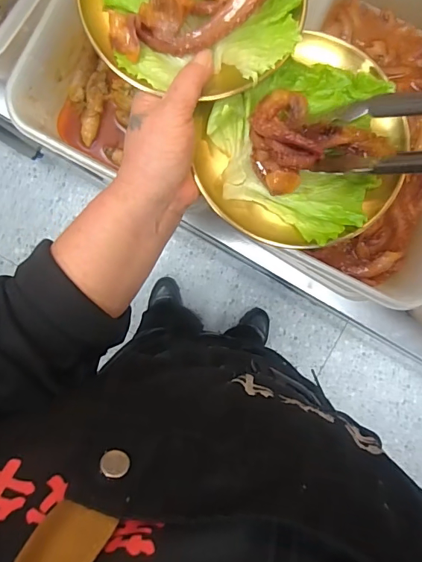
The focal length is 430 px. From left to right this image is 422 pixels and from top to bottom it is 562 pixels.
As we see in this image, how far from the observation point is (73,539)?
0.172 meters

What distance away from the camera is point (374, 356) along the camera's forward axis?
1338 millimetres

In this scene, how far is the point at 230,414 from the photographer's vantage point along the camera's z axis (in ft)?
0.826

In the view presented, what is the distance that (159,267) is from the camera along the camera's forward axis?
4.211 ft

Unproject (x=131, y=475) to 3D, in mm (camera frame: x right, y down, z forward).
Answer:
(-35, 85, 199)

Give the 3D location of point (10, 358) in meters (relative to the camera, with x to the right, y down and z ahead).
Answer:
(-0.130, 0.049, 0.283)

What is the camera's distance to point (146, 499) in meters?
0.193

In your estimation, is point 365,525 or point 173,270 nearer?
point 365,525

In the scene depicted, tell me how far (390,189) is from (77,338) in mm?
252

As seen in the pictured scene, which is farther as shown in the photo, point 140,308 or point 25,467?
point 140,308

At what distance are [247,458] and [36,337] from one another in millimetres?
156

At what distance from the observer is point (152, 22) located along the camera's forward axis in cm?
28.6

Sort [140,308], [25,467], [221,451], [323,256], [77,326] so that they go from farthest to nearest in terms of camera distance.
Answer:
[140,308] → [323,256] → [77,326] → [221,451] → [25,467]

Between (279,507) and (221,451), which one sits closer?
(279,507)

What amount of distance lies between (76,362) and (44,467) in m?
0.103

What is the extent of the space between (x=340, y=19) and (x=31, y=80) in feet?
1.066

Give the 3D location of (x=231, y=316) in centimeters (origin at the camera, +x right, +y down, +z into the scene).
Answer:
(6.0, 10.1, 130.0)

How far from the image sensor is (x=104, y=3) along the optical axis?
0.297 metres

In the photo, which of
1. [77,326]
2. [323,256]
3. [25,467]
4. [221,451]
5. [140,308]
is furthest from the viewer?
[140,308]

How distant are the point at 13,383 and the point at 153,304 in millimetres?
990

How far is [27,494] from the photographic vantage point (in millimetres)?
188

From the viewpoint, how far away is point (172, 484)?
0.201 m

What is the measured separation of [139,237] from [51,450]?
143mm
